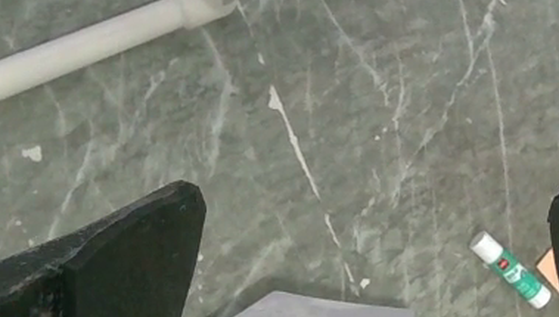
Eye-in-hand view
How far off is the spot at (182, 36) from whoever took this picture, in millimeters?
528 mm.
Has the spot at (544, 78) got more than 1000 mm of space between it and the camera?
No.
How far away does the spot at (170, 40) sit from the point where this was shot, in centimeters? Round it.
53 cm.
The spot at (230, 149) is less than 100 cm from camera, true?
Yes.
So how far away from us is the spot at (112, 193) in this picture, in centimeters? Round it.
49 cm.
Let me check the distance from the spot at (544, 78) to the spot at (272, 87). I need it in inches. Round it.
11 in.
